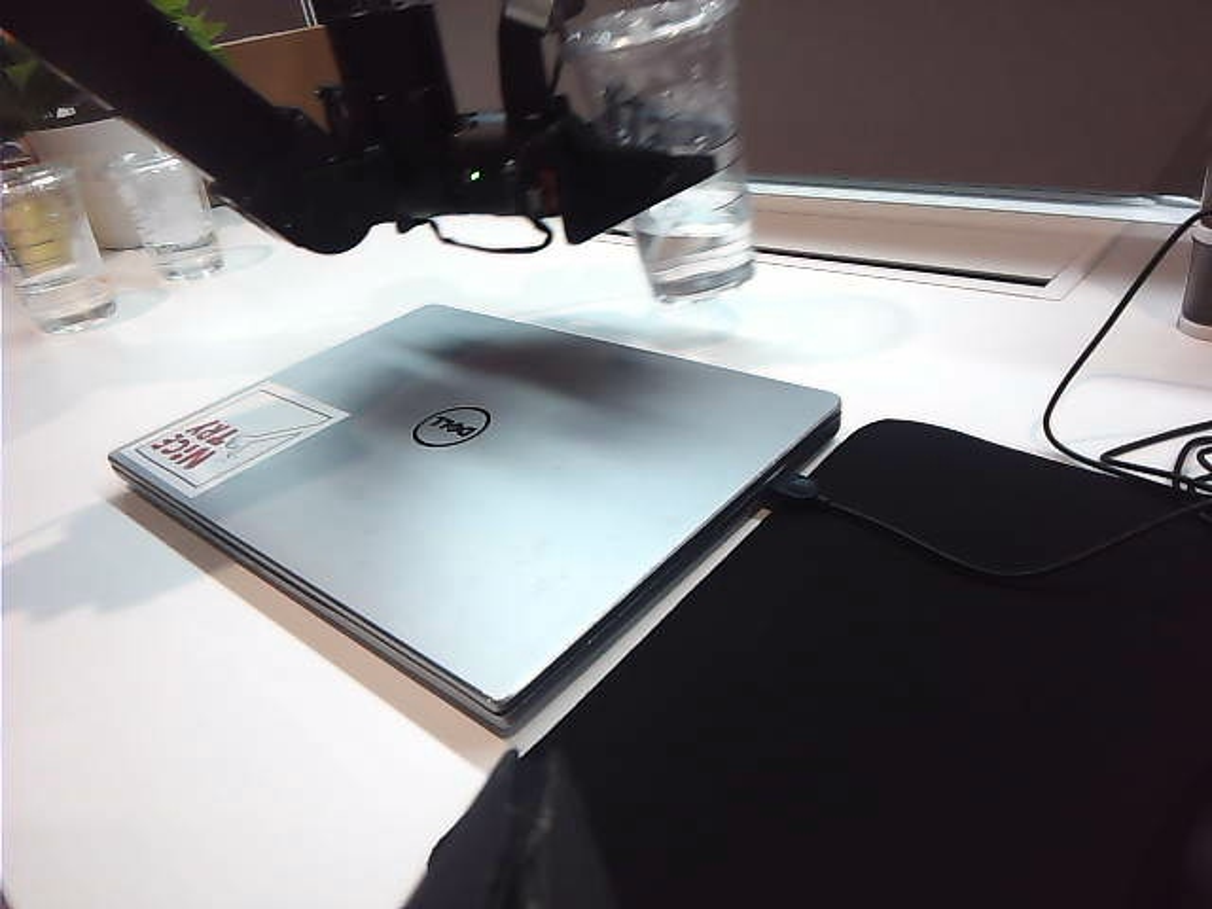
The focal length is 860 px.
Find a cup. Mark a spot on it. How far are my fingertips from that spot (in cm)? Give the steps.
Where the fingertips would meet: pixel (536, 787), depth ~ 9.6 cm
Cup: pixel (52, 260), depth ~ 69.6 cm
Ahead = object depth - fingertip depth = 69.6 - 9.6 = 60.0 cm
Right of the fingertips ~ -44.6 cm
Down from the fingertips ~ -19.1 cm
Distance = sqrt(ahead**2 + right**2 + down**2) = sqrt(60.0**2 + (-44.6)**2 + (-19.1)**2) = 77.2 cm
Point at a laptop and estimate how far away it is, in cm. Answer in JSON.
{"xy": [478, 491], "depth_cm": 38.4}
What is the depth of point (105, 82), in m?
0.393
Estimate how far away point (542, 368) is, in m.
0.488
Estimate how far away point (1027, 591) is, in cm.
29.9
